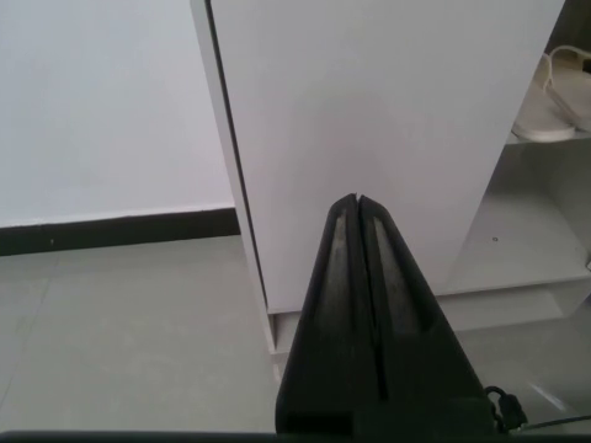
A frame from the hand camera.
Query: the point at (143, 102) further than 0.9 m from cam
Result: No.
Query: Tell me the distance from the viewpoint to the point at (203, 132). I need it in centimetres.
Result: 54.9 cm.
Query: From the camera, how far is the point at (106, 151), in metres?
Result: 0.563 m.
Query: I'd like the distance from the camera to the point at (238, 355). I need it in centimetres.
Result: 56.1 cm.
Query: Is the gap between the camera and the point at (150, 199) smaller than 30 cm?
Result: No.
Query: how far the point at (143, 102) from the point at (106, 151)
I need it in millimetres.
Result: 97 mm.
